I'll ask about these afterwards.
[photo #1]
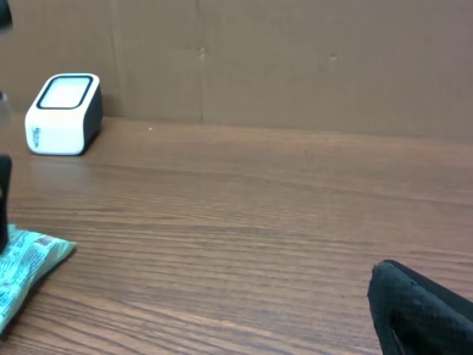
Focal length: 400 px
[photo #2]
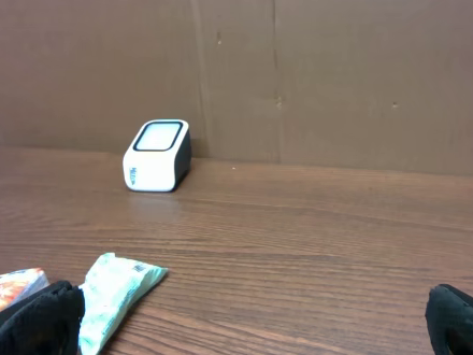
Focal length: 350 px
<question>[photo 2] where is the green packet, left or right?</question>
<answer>Left</answer>
